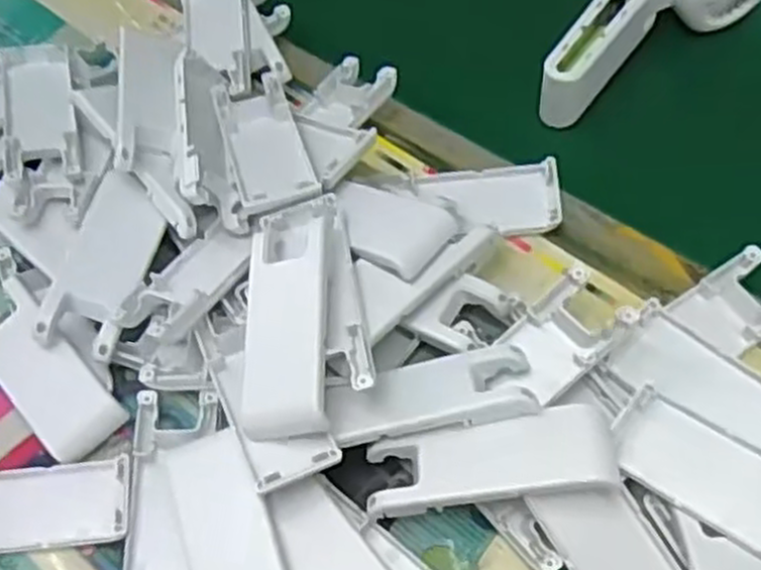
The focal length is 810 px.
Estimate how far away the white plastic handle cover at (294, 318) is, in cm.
35.8
